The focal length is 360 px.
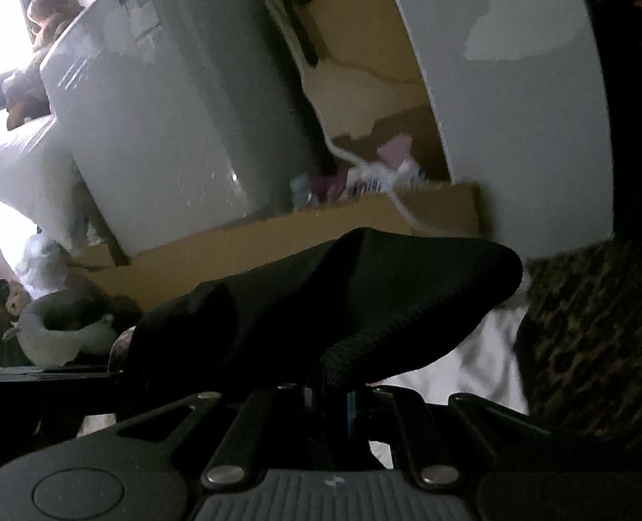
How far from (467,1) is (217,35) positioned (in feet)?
1.44

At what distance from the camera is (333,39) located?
655 mm

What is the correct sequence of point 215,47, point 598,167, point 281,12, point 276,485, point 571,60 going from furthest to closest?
1. point 281,12
2. point 215,47
3. point 598,167
4. point 571,60
5. point 276,485

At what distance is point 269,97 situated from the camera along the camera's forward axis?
69.1cm

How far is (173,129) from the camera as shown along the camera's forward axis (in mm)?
595

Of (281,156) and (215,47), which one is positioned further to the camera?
(281,156)

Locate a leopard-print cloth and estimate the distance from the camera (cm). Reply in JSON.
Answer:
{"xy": [609, 343], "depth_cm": 27.4}

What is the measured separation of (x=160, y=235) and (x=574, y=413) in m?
0.78

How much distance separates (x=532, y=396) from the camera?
320mm

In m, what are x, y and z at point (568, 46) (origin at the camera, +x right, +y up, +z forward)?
(0.285, 0.260, 0.303)

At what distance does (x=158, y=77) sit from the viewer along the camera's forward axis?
0.54 m

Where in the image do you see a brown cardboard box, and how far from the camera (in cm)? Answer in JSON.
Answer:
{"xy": [291, 235], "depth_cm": 57.7}

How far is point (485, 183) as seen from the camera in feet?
1.42

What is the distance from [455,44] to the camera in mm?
352

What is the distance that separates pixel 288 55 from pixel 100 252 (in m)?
0.65

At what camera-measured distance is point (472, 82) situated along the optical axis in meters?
0.37

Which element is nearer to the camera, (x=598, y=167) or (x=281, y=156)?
(x=598, y=167)

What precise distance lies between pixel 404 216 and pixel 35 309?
89.2 centimetres

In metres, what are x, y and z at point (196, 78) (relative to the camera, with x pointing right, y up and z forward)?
(-0.212, 0.309, 0.541)
